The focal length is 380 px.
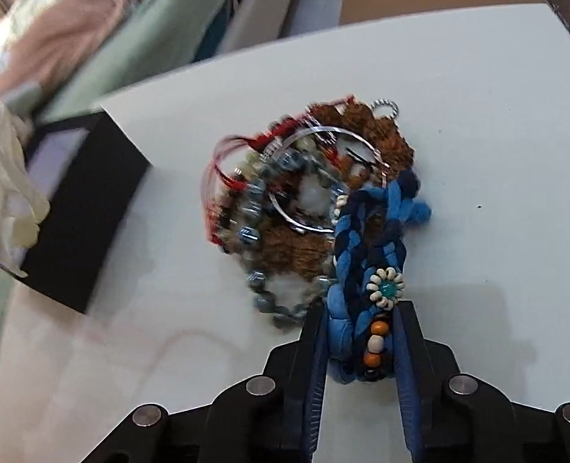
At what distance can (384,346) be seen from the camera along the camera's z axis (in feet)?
0.38

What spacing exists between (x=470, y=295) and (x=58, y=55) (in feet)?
2.03

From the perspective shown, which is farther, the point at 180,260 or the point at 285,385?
the point at 180,260

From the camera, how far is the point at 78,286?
22.0 cm

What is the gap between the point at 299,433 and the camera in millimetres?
71

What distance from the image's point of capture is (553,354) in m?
0.11

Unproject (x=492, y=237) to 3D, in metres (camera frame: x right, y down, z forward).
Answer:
(0.089, 0.003, 0.145)

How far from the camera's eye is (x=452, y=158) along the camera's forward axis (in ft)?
0.56

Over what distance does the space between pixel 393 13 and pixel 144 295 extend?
113.2 centimetres

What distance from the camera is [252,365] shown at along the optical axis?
0.535ft

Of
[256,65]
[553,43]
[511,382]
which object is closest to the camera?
[511,382]

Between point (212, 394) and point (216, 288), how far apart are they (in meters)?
0.06

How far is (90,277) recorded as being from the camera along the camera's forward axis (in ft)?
0.75

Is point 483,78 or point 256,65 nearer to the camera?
point 483,78

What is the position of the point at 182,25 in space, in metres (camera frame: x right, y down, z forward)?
(-0.183, -0.332, 0.541)

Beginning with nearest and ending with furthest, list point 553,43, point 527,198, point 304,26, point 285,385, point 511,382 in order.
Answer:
1. point 285,385
2. point 511,382
3. point 527,198
4. point 553,43
5. point 304,26

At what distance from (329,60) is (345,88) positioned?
37mm

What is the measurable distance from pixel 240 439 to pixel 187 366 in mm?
119

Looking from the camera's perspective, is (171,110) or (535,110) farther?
(171,110)

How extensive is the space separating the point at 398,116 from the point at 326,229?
0.09 metres

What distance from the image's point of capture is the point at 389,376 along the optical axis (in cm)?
11.6

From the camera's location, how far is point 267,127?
0.23 metres

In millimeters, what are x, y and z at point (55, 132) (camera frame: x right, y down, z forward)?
(-199, -79, 269)
